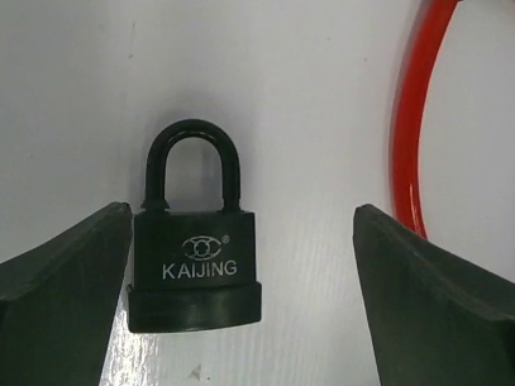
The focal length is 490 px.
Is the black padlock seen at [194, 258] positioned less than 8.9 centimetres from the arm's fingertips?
Yep
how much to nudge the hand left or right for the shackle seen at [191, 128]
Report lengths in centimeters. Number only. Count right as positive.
-2.2
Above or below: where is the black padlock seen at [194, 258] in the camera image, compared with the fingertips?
Below
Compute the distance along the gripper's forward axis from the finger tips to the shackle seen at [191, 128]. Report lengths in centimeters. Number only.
6.5
